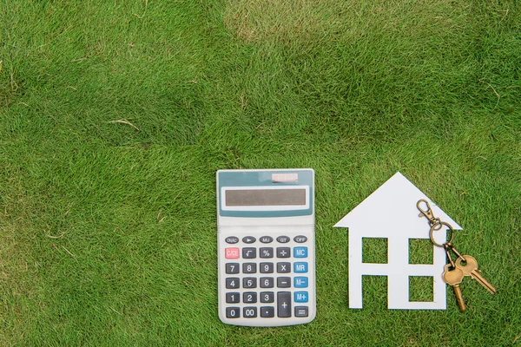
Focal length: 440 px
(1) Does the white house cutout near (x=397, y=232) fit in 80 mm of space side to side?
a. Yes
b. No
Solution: b.
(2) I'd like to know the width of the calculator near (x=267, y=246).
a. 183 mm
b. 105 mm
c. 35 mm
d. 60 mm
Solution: b.
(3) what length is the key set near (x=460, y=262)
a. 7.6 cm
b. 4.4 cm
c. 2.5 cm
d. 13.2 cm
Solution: d.
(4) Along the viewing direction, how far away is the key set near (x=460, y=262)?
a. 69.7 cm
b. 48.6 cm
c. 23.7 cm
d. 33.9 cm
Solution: b.
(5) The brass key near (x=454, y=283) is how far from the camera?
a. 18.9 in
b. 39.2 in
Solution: a.
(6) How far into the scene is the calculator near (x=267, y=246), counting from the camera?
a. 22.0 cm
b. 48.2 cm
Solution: b.
